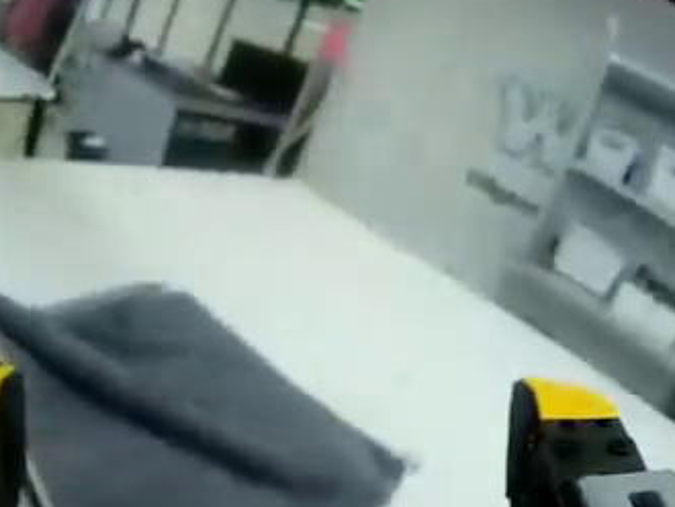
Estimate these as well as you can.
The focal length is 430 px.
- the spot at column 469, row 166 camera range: 2.70 meters.
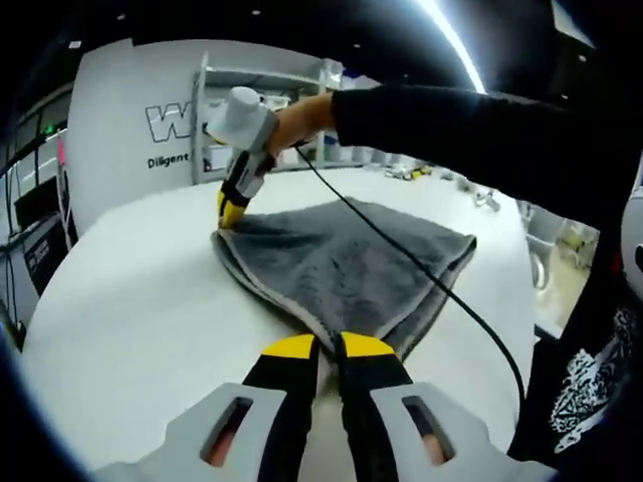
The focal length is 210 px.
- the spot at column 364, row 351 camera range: 0.09 meters.
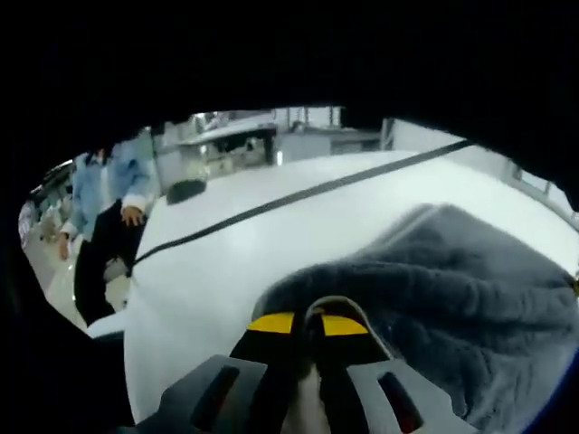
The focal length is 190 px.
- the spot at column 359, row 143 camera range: 2.27 meters.
